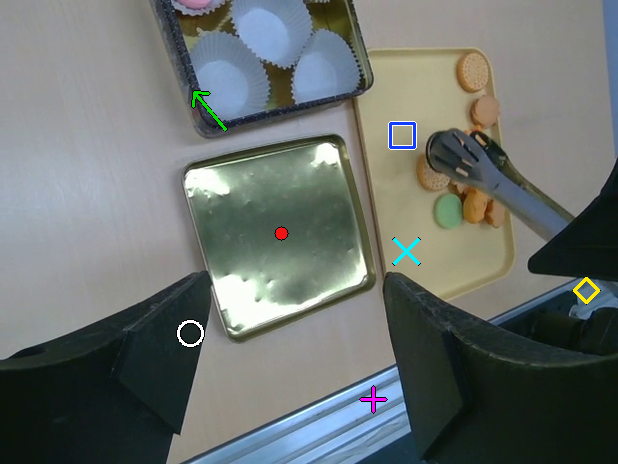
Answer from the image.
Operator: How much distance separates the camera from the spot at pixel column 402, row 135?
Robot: 44.3 centimetres
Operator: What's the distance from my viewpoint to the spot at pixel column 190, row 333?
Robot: 12.6 centimetres
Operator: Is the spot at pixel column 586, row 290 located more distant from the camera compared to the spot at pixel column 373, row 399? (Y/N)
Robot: Y
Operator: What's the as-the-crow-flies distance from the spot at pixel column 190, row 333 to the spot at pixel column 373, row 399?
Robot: 37.1 centimetres
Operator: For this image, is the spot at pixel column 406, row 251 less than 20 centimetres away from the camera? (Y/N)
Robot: N
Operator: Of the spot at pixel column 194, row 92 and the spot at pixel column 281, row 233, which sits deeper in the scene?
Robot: The spot at pixel column 281, row 233
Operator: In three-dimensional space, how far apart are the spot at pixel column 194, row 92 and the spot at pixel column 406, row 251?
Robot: 28.9 centimetres
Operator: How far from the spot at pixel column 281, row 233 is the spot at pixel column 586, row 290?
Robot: 55.2 centimetres
